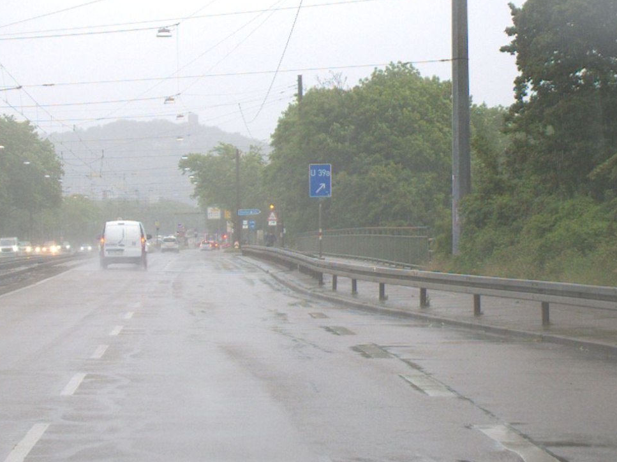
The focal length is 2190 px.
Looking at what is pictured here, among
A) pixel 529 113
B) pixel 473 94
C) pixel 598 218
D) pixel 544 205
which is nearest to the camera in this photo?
pixel 598 218

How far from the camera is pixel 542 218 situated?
177 feet

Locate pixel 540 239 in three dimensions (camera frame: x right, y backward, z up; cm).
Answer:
(552, -5228, -22)

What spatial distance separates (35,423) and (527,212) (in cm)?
3863

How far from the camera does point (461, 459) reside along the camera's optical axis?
15.0 metres

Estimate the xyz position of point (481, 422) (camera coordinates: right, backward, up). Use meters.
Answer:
(1.40, -17.78, -1.55)

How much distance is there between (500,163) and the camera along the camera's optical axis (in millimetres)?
55847

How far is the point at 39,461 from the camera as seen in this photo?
14.3 metres

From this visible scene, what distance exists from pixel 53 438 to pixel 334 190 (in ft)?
146

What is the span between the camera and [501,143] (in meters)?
57.1

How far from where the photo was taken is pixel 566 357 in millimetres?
27040

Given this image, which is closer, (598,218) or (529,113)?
(598,218)

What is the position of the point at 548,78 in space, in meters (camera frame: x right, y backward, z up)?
(5.28, -48.51, 3.34)

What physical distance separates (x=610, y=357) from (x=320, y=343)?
111 feet

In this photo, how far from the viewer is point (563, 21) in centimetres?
4775

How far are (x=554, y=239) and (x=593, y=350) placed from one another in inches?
813

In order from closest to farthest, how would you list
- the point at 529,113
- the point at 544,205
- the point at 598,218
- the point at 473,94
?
the point at 598,218, the point at 529,113, the point at 544,205, the point at 473,94

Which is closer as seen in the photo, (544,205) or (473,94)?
(544,205)

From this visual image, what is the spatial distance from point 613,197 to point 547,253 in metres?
1.94

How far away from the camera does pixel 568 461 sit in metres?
14.9

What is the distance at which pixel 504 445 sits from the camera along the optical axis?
15859 mm

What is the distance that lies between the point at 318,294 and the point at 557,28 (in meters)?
13.7
